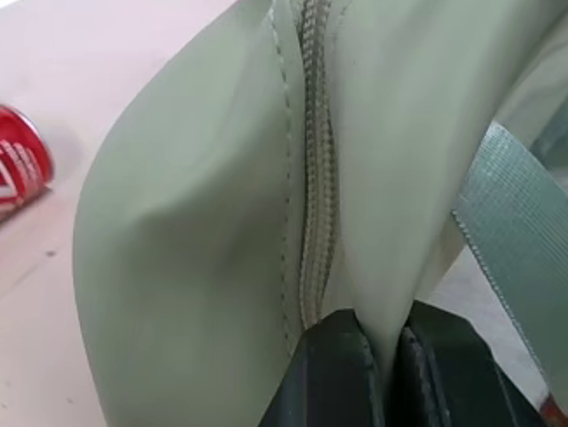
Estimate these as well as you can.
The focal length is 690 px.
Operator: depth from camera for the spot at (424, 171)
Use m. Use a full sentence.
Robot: The depth of the spot at (424, 171) is 0.093 metres.
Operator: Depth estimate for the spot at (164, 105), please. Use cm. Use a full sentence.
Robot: The camera is separated from the spot at (164, 105) by 11.8 centimetres.
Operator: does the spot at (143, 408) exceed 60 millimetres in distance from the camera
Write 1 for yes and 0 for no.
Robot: 1
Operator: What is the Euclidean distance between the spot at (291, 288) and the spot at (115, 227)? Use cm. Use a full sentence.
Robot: A straight line from the spot at (291, 288) to the spot at (115, 227) would be 2.9 centimetres long.
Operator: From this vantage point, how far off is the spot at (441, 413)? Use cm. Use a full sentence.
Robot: The camera sees the spot at (441, 413) at a depth of 6.6 centimetres.
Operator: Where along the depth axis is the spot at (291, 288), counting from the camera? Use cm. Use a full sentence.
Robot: The distance from the camera to the spot at (291, 288) is 11.1 centimetres.
